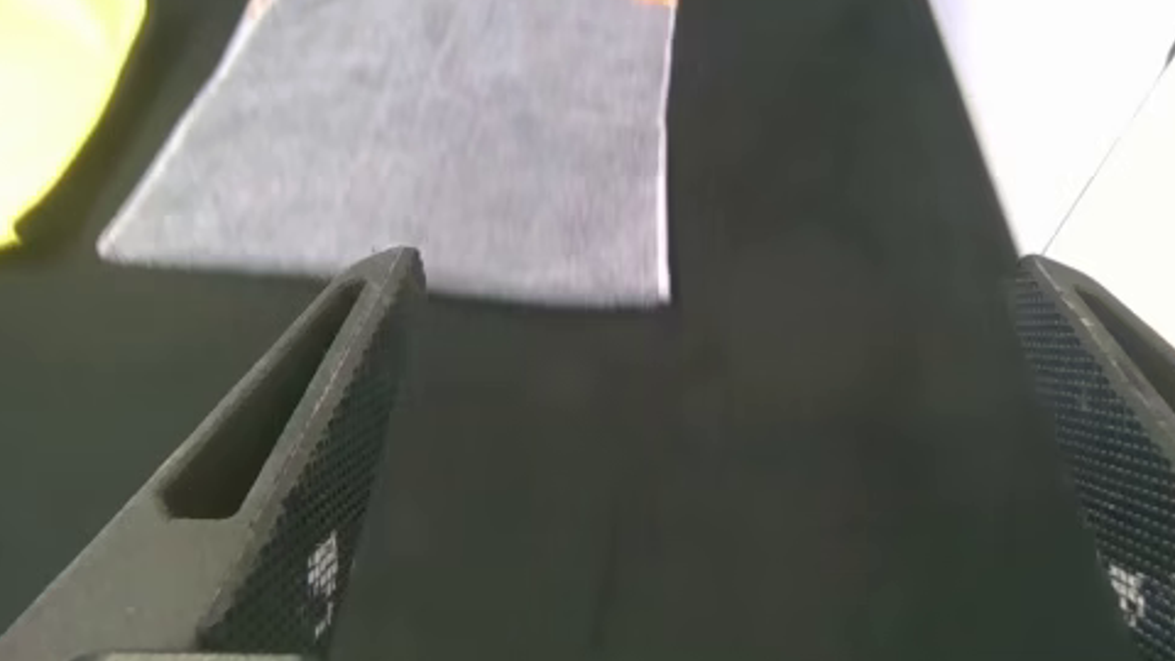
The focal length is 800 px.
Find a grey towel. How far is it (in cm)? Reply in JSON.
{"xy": [427, 116], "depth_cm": 53.8}
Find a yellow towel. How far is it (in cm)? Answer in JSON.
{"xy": [3, 47], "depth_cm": 55.7}
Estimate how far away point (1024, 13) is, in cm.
50.3
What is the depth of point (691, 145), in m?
0.550
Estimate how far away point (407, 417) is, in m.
0.407
